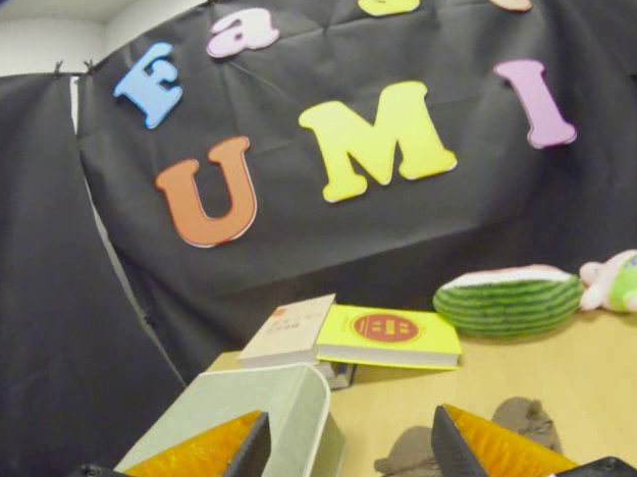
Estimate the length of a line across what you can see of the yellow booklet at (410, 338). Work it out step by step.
Real size ≈ 26.0 cm
Edge pixels: (320, 331), (459, 343)
Size in pixels = √((459 - 320)² + (343 - 331)²) = 140 px
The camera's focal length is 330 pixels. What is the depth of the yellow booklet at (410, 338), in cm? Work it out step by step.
Distance = focal length · real size / size in pixels = 330 · 26.0 / 140 = 61.3 cm
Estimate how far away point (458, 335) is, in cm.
66.7
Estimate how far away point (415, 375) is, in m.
0.58
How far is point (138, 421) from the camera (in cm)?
81.6
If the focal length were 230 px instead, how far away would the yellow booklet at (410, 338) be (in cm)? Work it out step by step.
Distance = focal length · real size / size in pixels = 230 · 26.0 / 140 = 42.7 cm
